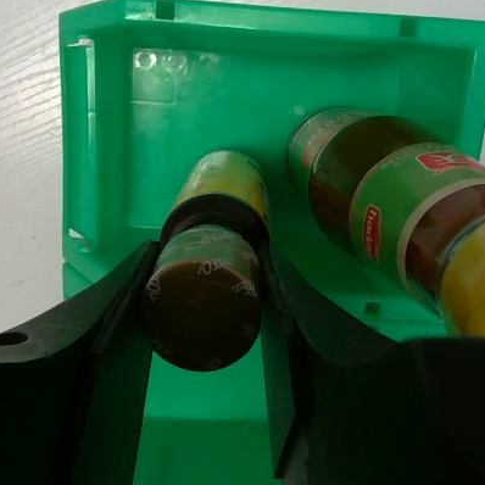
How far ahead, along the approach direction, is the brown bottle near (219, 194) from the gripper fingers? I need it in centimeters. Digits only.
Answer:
1.4
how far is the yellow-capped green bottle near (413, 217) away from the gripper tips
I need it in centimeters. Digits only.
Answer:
6.5
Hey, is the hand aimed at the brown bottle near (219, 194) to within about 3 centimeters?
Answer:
yes
